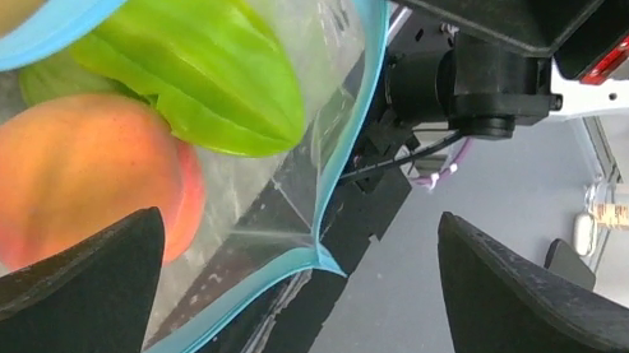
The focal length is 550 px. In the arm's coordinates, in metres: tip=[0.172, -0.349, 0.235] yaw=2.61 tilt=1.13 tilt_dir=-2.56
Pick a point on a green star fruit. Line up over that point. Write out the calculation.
Green star fruit: pixel (206, 60)
Where the gripper would land: (179, 214)
Gap right in the image ≈ 0.002 m
Gap up in the image ≈ 0.053 m
Image right, in the arm's axes = (cos(yaw), sin(yaw)) = (cos(2.61), sin(2.61)) = (-0.862, 0.507)
Image up, in the arm's axes = (-sin(yaw), cos(yaw)) = (-0.507, -0.862)
Move = gap right × image right + gap up × image up = 0.002 × (-0.862, 0.507) + 0.053 × (-0.507, -0.862) = (-0.029, -0.045) m
Target = tip + move = (0.172, -0.349) + (-0.029, -0.045) = (0.143, -0.394) m
Distance to move = √((-0.029)² + (-0.045)²) = 0.054 m
Already lined up (within 0.02 m)? 0.054 ≥ 0.02, so no
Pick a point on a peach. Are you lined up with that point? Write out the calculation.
Peach: pixel (83, 175)
Where the gripper would land: (179, 214)
Gap right in the image ≈ -0.033 m
Gap up in the image ≈ 0.013 m
Image right, in the arm's axes = (cos(yaw), sin(yaw)) = (cos(2.61), sin(2.61)) = (-0.862, 0.507)
Image up, in the arm's axes = (-sin(yaw), cos(yaw)) = (-0.507, -0.862)
Move = gap right × image right + gap up × image up = -0.033 × (-0.862, 0.507) + 0.013 × (-0.507, -0.862) = (0.022, -0.028) m
Target = tip + move = (0.172, -0.349) + (0.022, -0.028) = (0.194, -0.377) m
Distance to move = √(0.022² + (-0.028)²) = 0.036 m
Lined up (within 0.02 m)? 0.036 ≥ 0.02, so no
